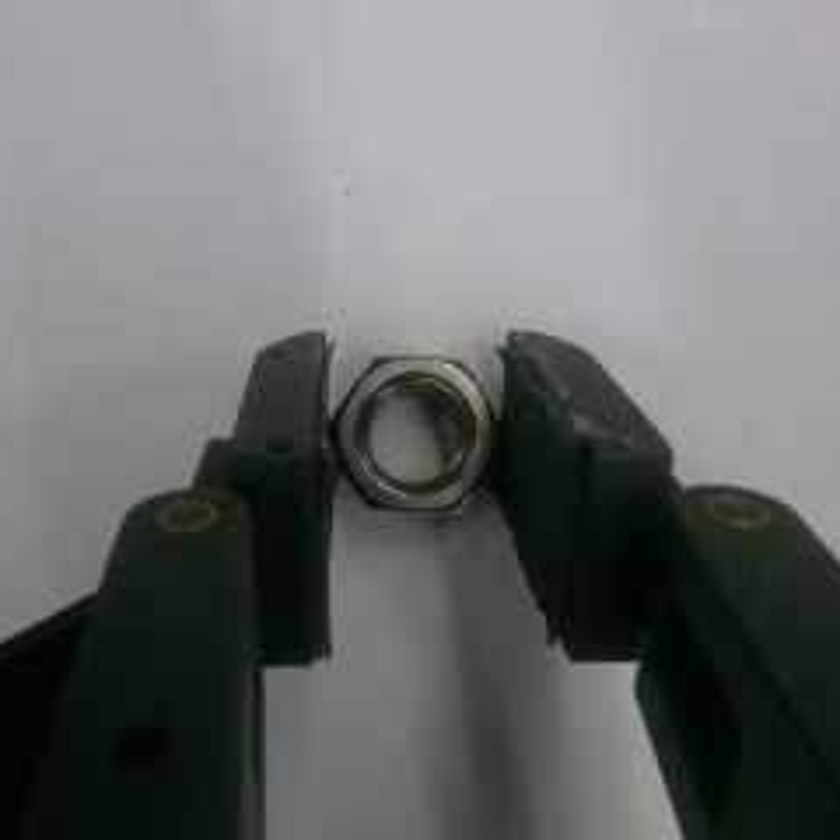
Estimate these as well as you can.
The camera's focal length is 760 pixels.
the shiny hex nut grasp width: 18 mm
range to the shiny hex nut: 89 mm
